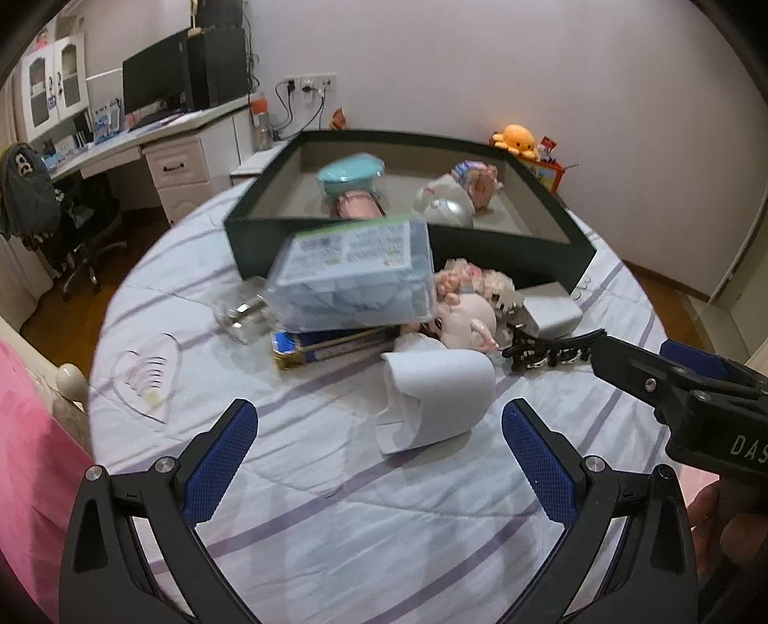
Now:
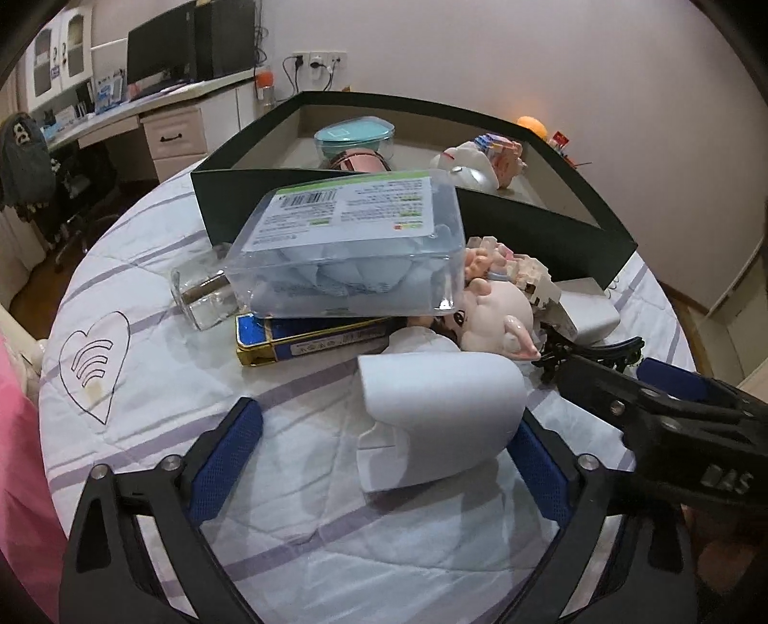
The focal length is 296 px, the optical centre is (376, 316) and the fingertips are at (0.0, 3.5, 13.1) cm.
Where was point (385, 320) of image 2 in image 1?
[385, 329]
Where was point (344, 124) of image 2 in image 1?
[341, 163]
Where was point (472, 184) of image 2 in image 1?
[448, 215]
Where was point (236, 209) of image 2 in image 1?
[261, 248]
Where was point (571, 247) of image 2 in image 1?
[535, 259]
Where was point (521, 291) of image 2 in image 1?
[486, 300]
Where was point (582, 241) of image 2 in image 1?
[543, 254]
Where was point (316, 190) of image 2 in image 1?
[326, 235]
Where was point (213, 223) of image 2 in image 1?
[244, 260]
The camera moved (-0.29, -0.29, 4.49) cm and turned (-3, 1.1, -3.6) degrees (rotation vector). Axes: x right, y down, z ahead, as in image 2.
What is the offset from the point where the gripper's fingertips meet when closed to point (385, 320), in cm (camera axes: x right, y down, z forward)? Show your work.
Same point in image 1: (385, 329)
Lens distortion: small
Without the rotation = (385, 329) rotated by (3, -1.1, 3.6) degrees = (379, 314)
Parallax in x = 379 - 385 = -6 px, too small to triangulate
Depth ≈ 12.8 cm
Right of the camera = (x - centre x) · depth / focal length = (385 - 376) · 12.8 / 296 = 0.4 cm
Down from the camera = (y - centre y) · depth / focal length = (320 - 316) · 12.8 / 296 = 0.2 cm
From the fingertips = (right, down, depth) - fingertips = (0.4, 0.2, 12.8) - (0.0, 3.5, 13.1) = (0.4, -3.3, -0.3) cm
Between the fingers? no
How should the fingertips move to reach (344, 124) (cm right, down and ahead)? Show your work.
Same point in image 1: (341, 163)
Lens distortion: too large to triangulate
Depth ≈ 23.0 cm
Right of the camera ≈ -3.0 cm
Down from the camera ≈ -17.6 cm
From the fingertips = (right, down, depth) - fingertips = (-3.0, -17.6, 23.0) - (0.0, 3.5, 13.1) = (-3.0, -21.1, 9.9) cm
Between the fingers? no
